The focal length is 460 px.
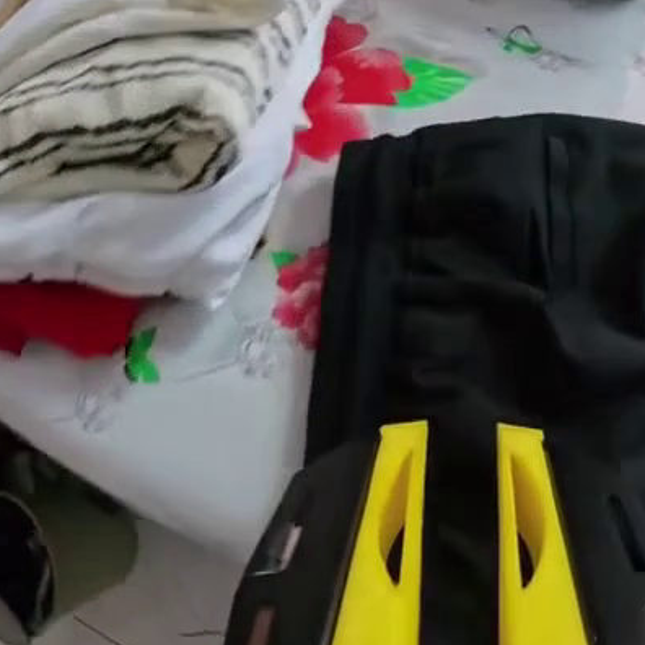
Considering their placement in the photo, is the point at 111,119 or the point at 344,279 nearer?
the point at 111,119

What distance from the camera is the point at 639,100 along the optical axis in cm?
34.6

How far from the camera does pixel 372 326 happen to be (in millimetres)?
284

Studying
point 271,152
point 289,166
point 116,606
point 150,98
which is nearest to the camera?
point 150,98

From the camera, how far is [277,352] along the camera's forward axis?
293mm

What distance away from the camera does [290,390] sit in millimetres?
283

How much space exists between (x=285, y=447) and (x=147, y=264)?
0.13 m

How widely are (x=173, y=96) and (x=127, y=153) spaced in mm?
38

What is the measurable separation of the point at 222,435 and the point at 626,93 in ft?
1.47

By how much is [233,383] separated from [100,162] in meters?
0.15

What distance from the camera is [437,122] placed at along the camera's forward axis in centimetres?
34.7

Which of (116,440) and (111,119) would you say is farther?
(116,440)

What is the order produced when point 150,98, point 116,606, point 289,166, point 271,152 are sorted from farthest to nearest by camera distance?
point 116,606
point 289,166
point 271,152
point 150,98

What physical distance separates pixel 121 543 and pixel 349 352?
3.441 ft

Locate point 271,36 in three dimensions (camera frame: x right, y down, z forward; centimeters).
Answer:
(-3.5, -14.5, 22.0)

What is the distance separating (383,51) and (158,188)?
26.4cm

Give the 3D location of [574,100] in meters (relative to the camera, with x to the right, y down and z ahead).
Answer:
(0.202, -0.210, 0.347)

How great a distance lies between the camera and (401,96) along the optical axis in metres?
0.36

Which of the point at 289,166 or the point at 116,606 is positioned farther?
the point at 116,606

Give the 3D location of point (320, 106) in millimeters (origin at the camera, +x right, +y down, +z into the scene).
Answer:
(-11, -173, 362)

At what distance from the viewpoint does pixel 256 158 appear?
243mm

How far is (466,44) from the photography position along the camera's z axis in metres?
0.38

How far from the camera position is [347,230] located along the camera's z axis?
0.31 meters
